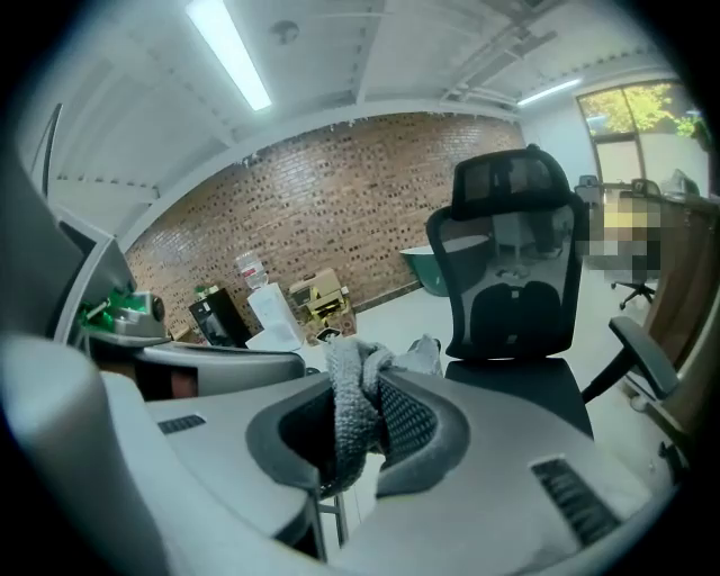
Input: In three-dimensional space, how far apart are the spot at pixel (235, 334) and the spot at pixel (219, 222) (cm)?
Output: 146.0
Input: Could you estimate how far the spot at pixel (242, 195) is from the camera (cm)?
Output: 168.5
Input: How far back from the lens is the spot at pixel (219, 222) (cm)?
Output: 171.0
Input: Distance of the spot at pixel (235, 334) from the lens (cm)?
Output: 185.5
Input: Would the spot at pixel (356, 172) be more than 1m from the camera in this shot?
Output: Yes.
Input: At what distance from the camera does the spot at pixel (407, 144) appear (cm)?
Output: 178.9
